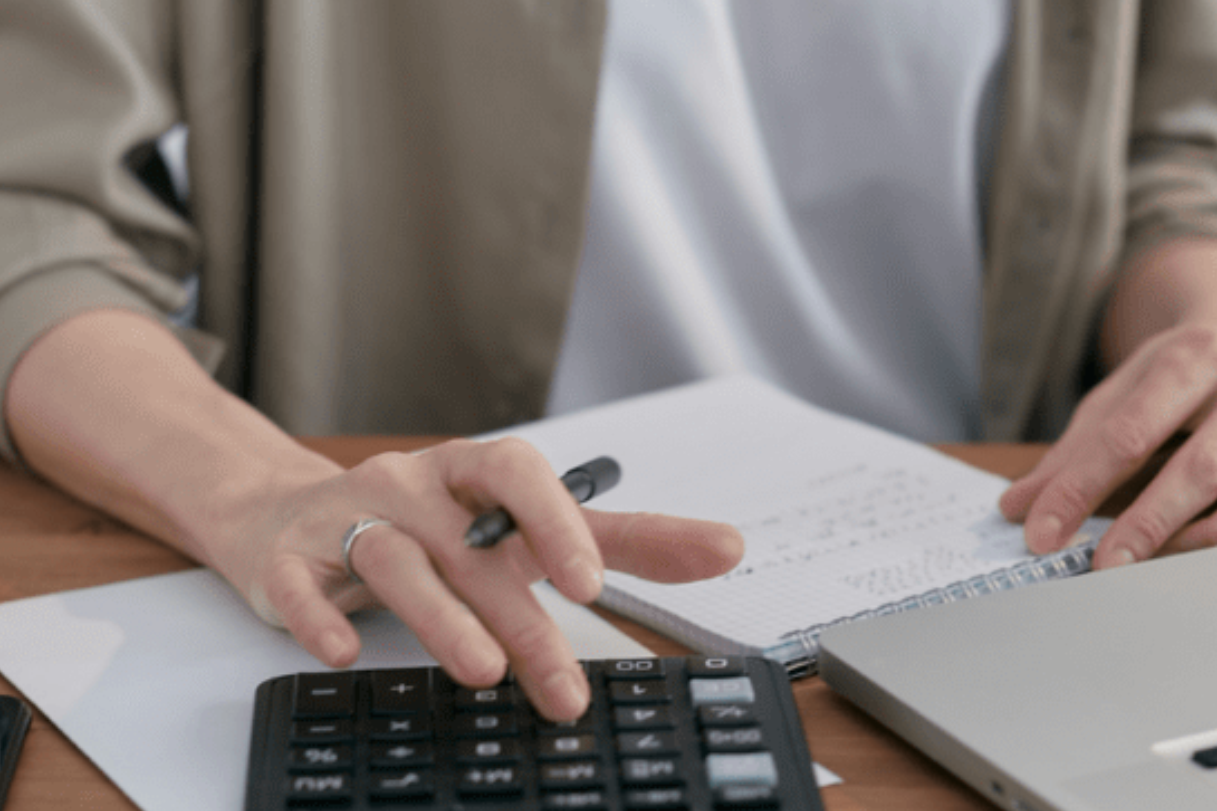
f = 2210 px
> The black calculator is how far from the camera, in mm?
518 mm
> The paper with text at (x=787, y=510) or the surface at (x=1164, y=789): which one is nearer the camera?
The surface at (x=1164, y=789)
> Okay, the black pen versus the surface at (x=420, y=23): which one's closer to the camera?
The black pen
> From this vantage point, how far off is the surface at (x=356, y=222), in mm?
1028 mm
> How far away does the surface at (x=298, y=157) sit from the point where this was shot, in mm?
971 mm
